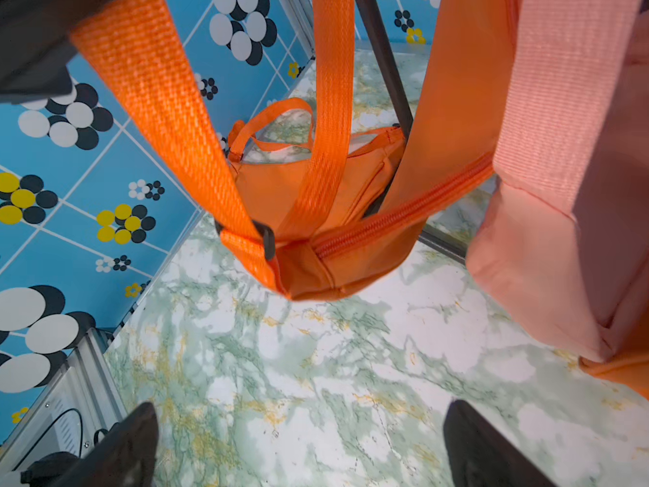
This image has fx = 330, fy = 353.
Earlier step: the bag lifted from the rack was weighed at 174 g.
1. Tell me the distance between pixel (402, 362) and the strap seen at (157, 89). Give it in m. Leave out the unit.
0.345
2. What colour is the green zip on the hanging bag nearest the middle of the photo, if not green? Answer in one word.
Orange
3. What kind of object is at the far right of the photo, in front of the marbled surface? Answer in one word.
Bag
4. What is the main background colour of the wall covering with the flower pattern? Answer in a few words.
Bright blue
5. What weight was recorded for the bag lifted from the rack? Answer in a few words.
174 g
6. What's the range from the camera to the strap seen at (157, 89)? Give it in m. Leave out the unit.
0.081
